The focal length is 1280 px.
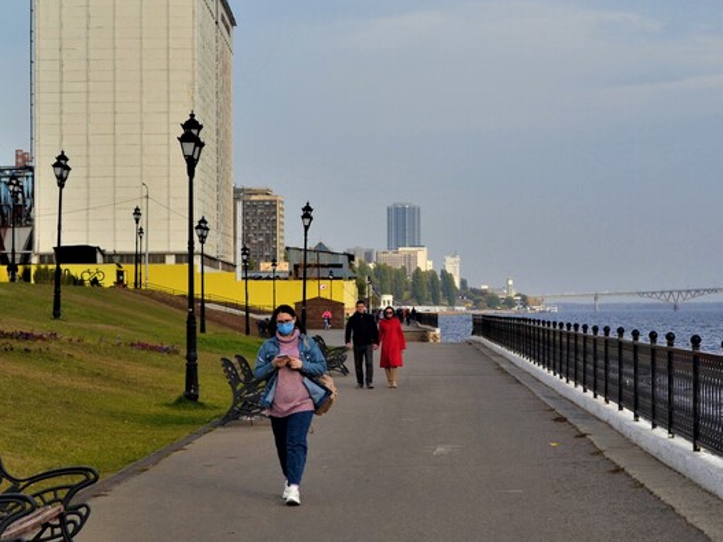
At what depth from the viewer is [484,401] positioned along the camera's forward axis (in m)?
24.3

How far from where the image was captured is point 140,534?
10.2 meters

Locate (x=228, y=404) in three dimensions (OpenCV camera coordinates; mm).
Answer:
(-2531, 2535, 24579)

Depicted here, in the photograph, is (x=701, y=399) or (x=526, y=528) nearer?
(x=526, y=528)

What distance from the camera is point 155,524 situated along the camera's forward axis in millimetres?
10620

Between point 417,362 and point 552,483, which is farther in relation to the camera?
point 417,362

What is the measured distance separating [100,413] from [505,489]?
1042cm

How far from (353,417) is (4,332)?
15.0 metres

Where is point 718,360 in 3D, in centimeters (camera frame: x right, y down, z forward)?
(343, 86, 1226)

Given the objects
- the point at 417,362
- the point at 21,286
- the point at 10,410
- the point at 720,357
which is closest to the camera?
the point at 720,357

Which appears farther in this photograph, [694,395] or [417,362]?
[417,362]

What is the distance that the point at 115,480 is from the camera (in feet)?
43.3

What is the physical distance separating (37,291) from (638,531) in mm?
49869

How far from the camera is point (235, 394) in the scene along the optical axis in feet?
64.8

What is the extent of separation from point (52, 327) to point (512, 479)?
2905 cm

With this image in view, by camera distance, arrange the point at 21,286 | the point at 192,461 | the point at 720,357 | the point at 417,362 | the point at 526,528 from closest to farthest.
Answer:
the point at 526,528 < the point at 720,357 < the point at 192,461 < the point at 417,362 < the point at 21,286

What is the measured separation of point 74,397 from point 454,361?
21233mm

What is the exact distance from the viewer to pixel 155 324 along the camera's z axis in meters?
56.2

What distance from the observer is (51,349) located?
3095 centimetres

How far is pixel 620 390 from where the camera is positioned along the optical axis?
61.8 feet

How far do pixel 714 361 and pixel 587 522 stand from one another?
279 centimetres

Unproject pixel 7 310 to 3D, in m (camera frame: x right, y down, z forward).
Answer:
(-12.10, 1.36, 44.38)

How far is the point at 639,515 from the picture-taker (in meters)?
10.8
